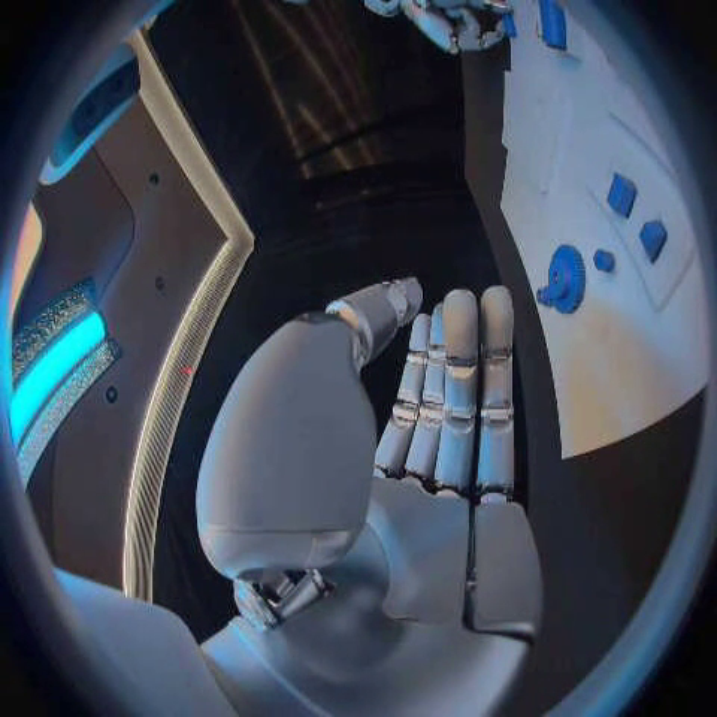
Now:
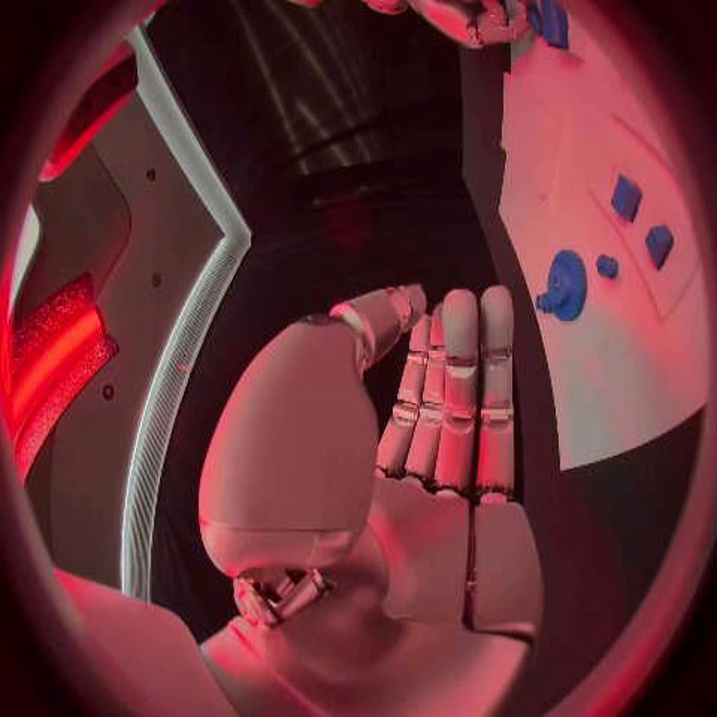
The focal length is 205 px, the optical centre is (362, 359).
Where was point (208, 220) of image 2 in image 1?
[211, 223]
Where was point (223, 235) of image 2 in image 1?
[226, 238]
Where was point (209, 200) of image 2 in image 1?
[212, 204]
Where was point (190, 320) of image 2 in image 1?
[193, 322]
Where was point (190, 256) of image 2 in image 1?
[193, 259]
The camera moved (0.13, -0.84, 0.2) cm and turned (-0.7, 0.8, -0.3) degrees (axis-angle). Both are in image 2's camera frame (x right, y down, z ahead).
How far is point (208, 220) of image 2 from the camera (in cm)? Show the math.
Same point in image 1: (211, 223)
Lens distortion: too large to triangulate
Depth ~ 109.0 cm
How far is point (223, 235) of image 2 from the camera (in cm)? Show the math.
Same point in image 1: (226, 238)
Lens distortion: too large to triangulate
Depth ~ 122.3 cm
